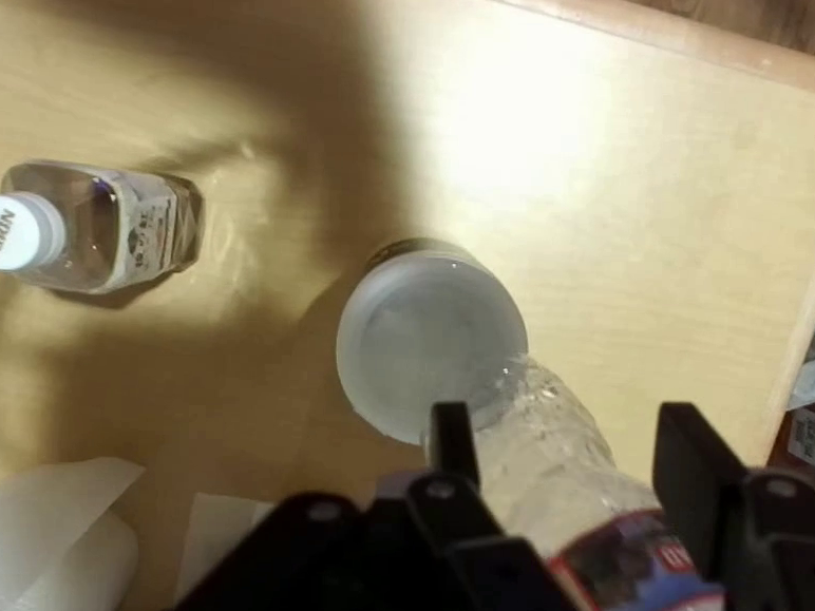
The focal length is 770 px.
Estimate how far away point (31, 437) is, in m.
0.553
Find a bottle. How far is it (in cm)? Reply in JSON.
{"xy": [84, 230], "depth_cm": 34.2}
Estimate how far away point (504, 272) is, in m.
0.541
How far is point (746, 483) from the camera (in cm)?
13.1
